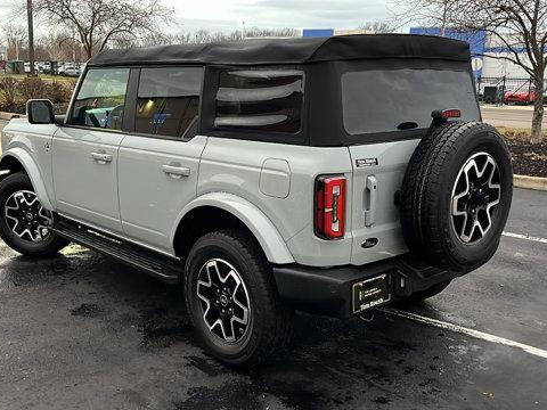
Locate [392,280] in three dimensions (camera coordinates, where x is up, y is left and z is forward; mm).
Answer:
(-420, -660, 3143)

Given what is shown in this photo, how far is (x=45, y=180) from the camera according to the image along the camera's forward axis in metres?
4.87

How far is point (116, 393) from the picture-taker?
309cm

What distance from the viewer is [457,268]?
314cm

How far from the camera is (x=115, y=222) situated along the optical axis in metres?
4.19

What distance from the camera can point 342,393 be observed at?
10.3 feet

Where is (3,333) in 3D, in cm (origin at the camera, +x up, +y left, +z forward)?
(-87, 183, 377)

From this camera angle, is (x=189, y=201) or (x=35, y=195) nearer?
(x=189, y=201)

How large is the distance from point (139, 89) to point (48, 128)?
1.30m

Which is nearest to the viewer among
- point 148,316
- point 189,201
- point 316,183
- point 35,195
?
point 316,183

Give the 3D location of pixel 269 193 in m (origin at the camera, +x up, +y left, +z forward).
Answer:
(0.06, 0.02, 3.03)

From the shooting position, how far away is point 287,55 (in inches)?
120

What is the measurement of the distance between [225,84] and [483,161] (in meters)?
1.57

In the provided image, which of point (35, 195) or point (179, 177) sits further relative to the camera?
point (35, 195)

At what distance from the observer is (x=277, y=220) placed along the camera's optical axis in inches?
119

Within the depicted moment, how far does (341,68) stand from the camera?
118 inches

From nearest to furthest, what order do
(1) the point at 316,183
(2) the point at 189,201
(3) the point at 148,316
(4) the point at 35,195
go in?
(1) the point at 316,183
(2) the point at 189,201
(3) the point at 148,316
(4) the point at 35,195

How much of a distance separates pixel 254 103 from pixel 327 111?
518 mm

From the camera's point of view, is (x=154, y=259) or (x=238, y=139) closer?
(x=238, y=139)

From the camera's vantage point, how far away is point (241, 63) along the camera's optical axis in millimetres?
3289

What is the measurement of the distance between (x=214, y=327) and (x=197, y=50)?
1.76m

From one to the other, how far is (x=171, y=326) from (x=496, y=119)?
2072 centimetres

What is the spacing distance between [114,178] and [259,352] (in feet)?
5.72
